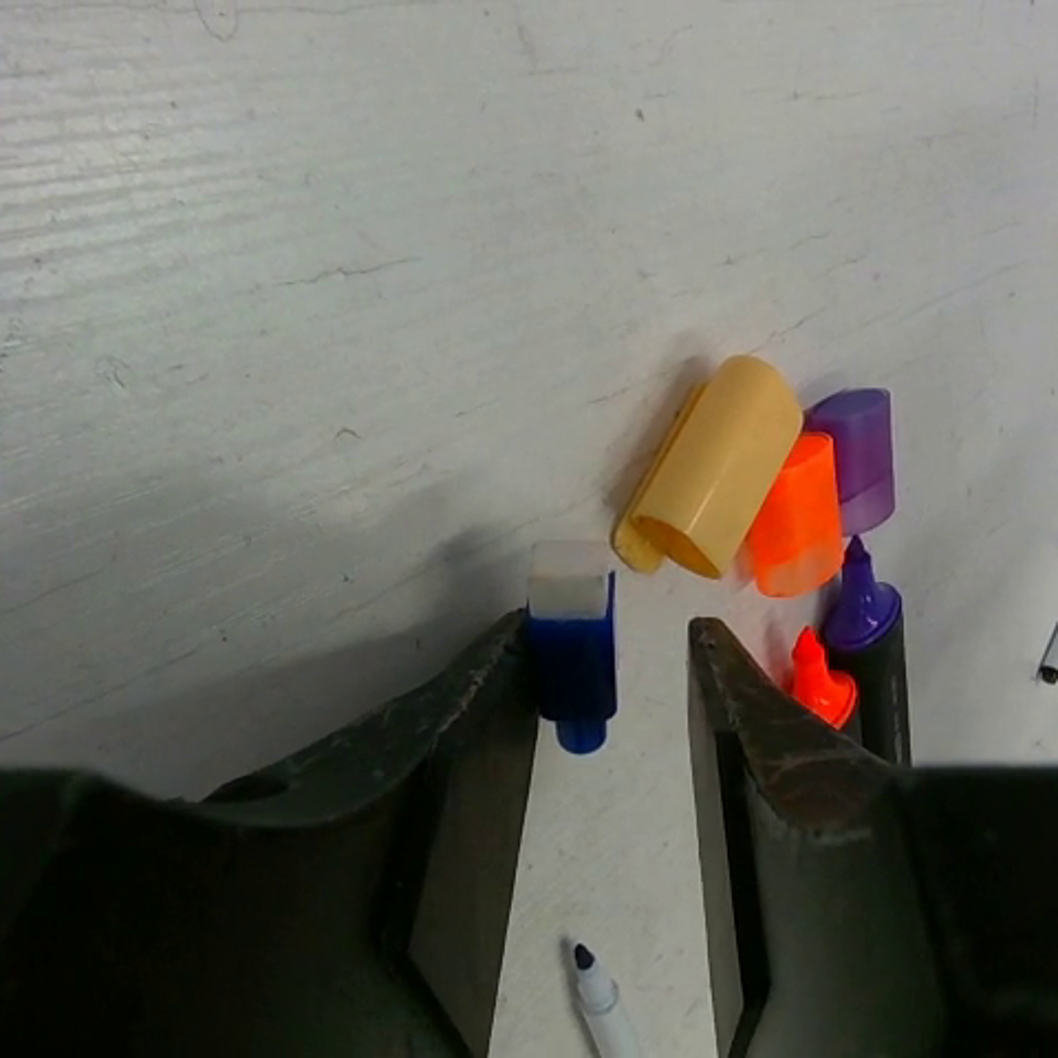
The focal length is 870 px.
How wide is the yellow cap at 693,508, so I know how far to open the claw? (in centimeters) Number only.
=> 2
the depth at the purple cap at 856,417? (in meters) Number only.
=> 0.20
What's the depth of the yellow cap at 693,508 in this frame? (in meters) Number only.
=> 0.16
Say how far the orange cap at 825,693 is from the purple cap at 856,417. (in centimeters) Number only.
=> 7
